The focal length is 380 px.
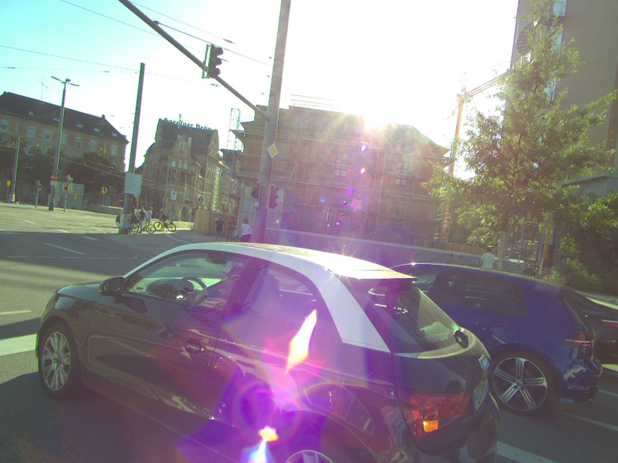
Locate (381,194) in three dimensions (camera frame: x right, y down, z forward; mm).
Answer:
(7159, -3483, 36735)

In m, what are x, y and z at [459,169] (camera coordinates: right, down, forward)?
(3.90, -1.55, 9.66)

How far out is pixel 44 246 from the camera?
1425 cm

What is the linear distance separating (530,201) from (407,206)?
1170 inches

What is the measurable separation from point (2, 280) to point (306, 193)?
31680 millimetres

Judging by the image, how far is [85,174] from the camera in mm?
74737

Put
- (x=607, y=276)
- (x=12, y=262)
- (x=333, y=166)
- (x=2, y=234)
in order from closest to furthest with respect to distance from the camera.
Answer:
1. (x=12, y=262)
2. (x=2, y=234)
3. (x=607, y=276)
4. (x=333, y=166)

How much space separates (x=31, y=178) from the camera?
7382 centimetres

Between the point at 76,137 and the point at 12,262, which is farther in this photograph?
the point at 76,137

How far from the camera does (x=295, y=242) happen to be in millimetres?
21195

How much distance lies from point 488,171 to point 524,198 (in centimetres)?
114

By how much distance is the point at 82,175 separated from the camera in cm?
7557

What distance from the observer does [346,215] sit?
37.3 meters

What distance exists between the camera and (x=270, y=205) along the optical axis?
13.8 meters

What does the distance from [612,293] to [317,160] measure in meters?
25.6

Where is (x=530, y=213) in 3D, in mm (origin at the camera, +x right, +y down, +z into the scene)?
(5430, -422, 9040)

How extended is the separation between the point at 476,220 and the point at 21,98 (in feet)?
302

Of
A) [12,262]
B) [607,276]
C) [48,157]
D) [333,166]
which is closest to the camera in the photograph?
[12,262]

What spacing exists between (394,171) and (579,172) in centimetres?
2970

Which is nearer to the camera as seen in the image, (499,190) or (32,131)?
(499,190)

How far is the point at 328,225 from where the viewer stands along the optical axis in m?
37.7

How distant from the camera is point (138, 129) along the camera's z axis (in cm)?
2498

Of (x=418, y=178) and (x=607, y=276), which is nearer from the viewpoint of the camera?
(x=607, y=276)
